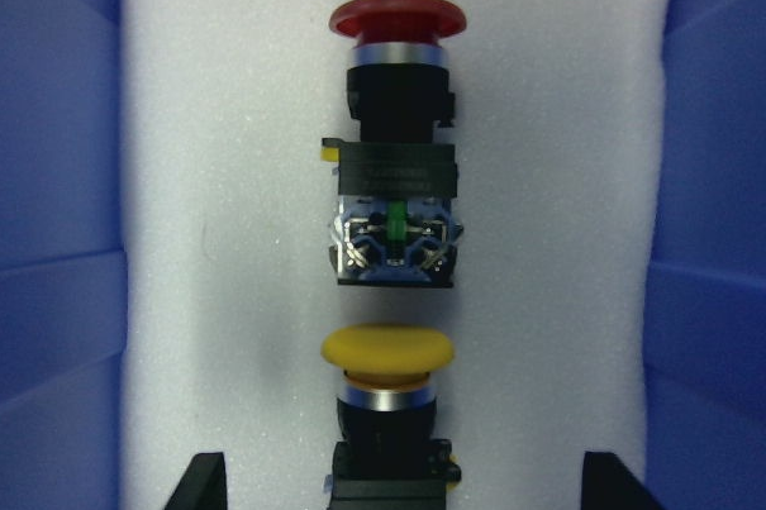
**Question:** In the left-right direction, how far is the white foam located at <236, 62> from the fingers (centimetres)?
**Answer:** 5 cm left, approximately.

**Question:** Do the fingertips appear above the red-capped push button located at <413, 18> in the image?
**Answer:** No.

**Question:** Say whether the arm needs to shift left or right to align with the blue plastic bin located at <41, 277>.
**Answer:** For the blue plastic bin located at <41, 277>, it's left.

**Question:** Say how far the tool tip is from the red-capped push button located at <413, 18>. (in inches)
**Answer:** 5 in, roughly.

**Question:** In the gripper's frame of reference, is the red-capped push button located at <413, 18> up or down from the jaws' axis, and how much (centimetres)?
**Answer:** The TCP, moving up or down in the gripper's frame to center on the red-capped push button located at <413, 18>, needs to go 12 cm up.

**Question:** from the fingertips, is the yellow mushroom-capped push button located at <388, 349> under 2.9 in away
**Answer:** yes

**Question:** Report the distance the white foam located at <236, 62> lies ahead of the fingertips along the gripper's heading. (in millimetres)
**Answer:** I'd say 39 mm.

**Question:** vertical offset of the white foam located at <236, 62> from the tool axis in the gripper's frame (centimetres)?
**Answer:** For the arm to point straight at the white foam located at <236, 62>, its up/down shift in the gripper frame is 11 cm up.

